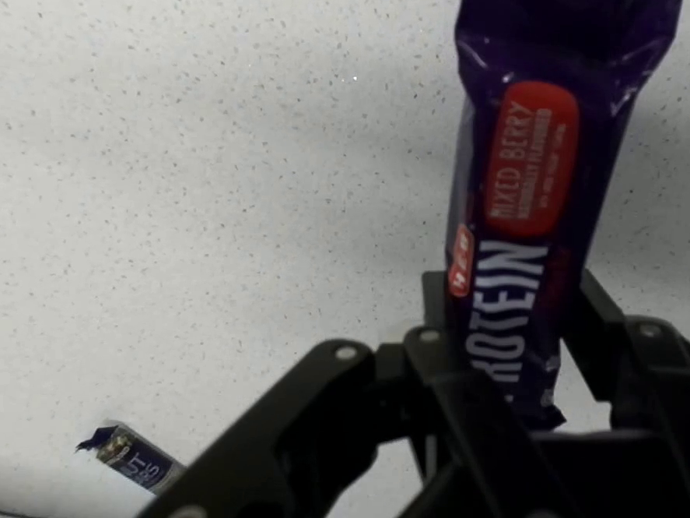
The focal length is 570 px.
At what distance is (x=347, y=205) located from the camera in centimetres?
37.4

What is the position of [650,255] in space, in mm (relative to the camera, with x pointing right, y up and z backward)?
(207, 2, -365)

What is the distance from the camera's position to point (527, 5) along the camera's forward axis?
4.08 inches

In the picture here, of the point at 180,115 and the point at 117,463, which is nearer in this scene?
the point at 180,115

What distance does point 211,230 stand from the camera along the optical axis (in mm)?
398

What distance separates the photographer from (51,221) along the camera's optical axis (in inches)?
16.14

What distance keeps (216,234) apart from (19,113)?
13.7 cm

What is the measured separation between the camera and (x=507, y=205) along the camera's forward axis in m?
0.123

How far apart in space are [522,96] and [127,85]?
303 mm

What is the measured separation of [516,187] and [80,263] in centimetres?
37.9

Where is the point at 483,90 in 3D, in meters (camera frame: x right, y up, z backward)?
(0.028, 0.034, -0.110)

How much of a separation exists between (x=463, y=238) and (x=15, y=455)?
1.802ft

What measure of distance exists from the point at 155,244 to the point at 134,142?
7.3 cm

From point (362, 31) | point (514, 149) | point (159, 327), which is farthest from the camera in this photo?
point (159, 327)

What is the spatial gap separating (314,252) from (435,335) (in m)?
0.275

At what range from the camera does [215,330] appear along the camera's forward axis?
0.443 m

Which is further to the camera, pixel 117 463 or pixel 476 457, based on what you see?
pixel 117 463

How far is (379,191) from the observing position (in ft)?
1.203

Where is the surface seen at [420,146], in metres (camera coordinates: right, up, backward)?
(0.047, 0.069, -0.347)

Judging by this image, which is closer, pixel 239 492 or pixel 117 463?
pixel 239 492

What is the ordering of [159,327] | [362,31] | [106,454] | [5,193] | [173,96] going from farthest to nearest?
[106,454], [159,327], [5,193], [173,96], [362,31]

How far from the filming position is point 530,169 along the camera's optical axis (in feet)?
0.385

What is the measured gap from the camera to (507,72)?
0.353 feet
